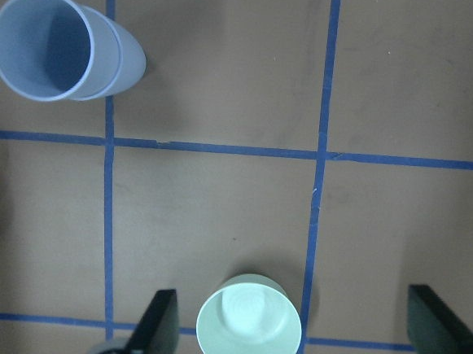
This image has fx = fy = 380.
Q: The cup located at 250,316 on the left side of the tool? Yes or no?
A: Yes.
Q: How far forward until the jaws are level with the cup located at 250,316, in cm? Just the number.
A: 28.5
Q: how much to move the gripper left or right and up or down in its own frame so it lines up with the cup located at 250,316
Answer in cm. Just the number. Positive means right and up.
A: [-2.9, -16.4]
